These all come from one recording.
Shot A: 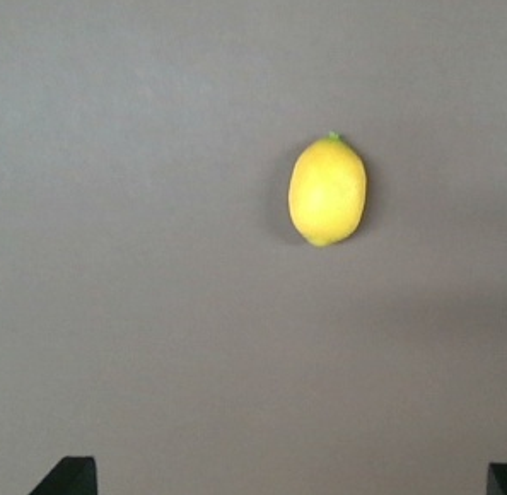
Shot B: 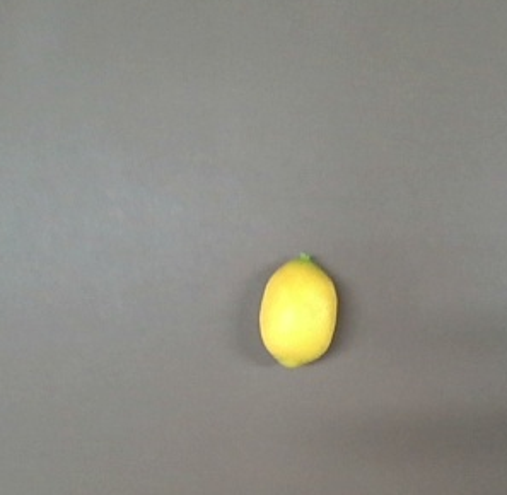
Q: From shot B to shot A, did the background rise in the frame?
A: yes
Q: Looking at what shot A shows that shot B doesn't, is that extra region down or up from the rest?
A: down
